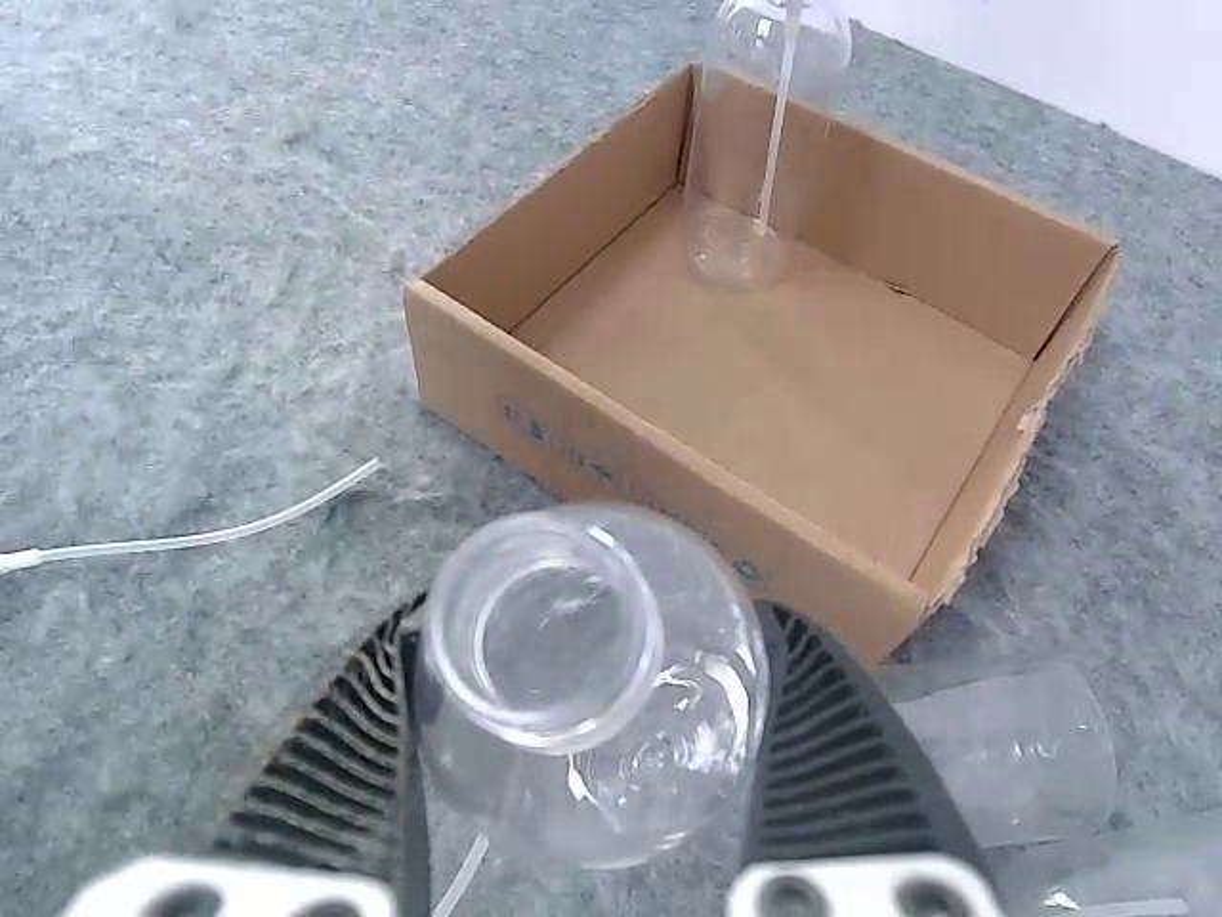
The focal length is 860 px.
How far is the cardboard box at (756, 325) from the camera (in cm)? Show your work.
Physical size ≈ 16.2 cm
Endpoints: (520, 201), (1020, 464)
Size in the image = √((1020 − 520)² + (464 − 201)²) = 565 px
Distance = focal length × physical size / size in the image = 860 × 16.2 / 565 = 24.7 cm
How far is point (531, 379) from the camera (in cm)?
22.0
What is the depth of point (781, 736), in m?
0.100
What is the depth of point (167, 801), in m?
0.209
